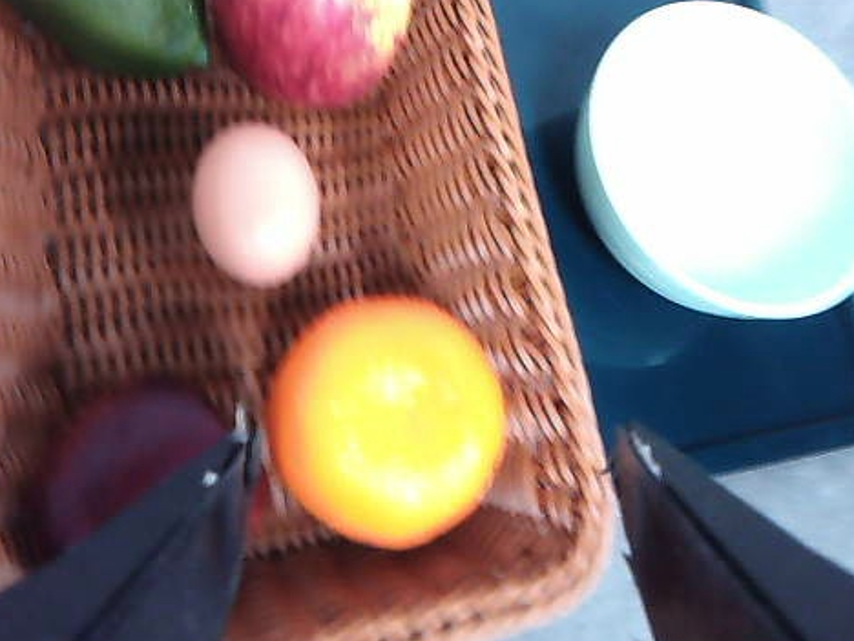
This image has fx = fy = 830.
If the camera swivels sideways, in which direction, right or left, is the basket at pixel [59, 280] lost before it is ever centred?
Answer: right
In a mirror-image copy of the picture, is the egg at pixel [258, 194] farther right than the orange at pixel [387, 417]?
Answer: yes
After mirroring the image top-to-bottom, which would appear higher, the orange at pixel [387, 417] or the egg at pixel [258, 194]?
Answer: the orange
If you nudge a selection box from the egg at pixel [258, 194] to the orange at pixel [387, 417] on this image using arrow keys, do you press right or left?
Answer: right
